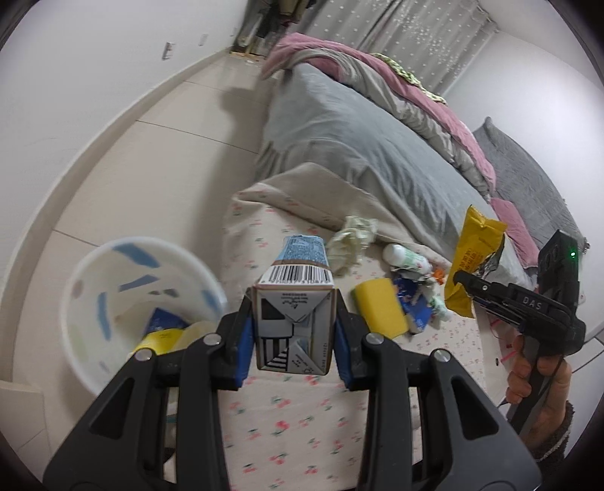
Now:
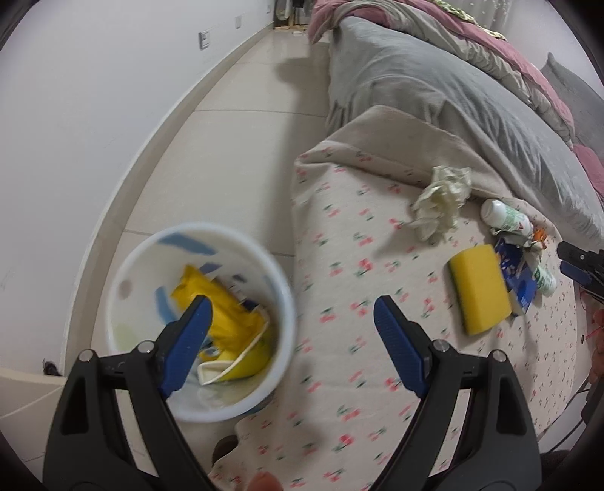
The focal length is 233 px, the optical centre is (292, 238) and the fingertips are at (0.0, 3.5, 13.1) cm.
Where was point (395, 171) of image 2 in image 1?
[315, 216]
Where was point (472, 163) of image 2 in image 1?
[380, 215]
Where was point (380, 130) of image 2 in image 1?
[309, 183]
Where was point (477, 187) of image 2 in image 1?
[381, 234]
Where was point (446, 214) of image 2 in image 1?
[353, 253]
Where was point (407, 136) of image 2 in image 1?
[330, 191]
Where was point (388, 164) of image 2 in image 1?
[310, 210]
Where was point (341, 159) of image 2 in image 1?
[272, 201]
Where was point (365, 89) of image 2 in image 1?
[303, 146]
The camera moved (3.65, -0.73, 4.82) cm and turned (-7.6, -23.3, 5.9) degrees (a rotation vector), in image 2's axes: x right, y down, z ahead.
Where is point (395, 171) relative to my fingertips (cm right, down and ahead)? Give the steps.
In image 1: (315, 216)
Lens distortion: too large to triangulate
Estimated depth ≈ 23.2 cm
Right of the camera ≈ 11.4 cm
Down from the camera ≈ -7.4 cm
Offset = (right, down, depth) − fingertips = (11.4, -7.4, 23.2) − (0.0, 3.5, 13.1) = (11.4, -10.9, 10.1) cm
If I closed now, would that point be between the fingertips? no
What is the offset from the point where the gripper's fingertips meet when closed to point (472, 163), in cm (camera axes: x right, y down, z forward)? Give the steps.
In image 1: (380, 215)
Lens distortion: too large to triangulate
Estimated depth ≈ 20.1 cm
Right of the camera ≈ 21.1 cm
Down from the camera ≈ -8.8 cm
Offset = (right, down, depth) − fingertips = (21.1, -8.8, 20.1) − (0.0, 3.5, 13.1) = (21.1, -12.3, 7.0) cm
If I closed now, would that point be between the fingertips? no
